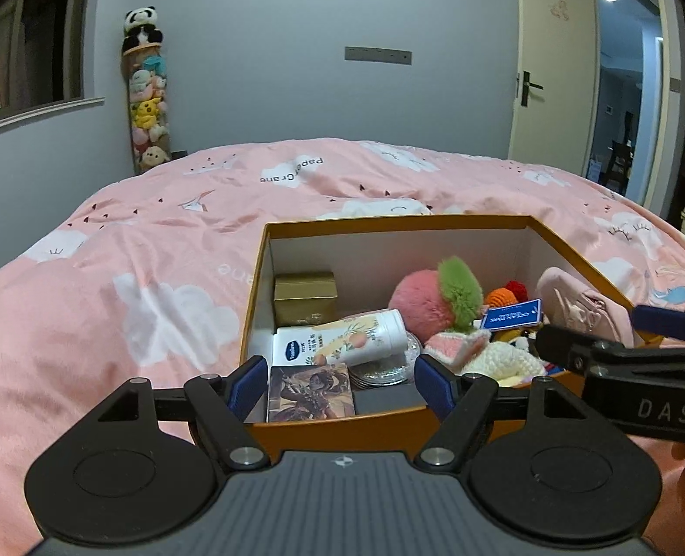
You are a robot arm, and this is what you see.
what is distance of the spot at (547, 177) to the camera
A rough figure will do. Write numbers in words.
nine hundred seventy-five millimetres

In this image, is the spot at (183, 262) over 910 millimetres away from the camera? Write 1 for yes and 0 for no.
0

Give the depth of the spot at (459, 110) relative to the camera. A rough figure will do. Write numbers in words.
one thousand eight hundred ninety-two millimetres

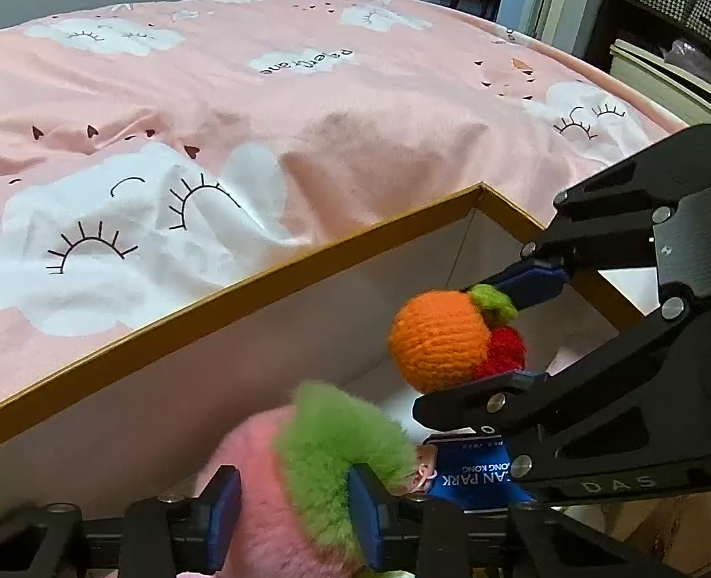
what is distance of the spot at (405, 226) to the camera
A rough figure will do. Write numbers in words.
two hundred ten millimetres

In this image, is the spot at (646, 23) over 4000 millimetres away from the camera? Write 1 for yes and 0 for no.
0

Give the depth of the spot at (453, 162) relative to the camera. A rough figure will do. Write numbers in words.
three hundred twenty-eight millimetres

